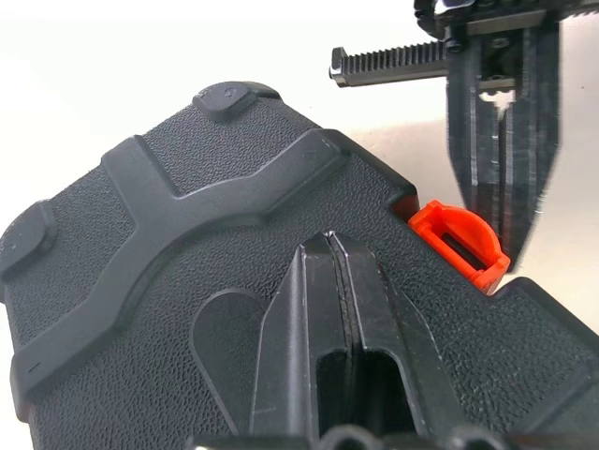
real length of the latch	29 millimeters
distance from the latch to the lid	91 millimeters
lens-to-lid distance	133 millimeters
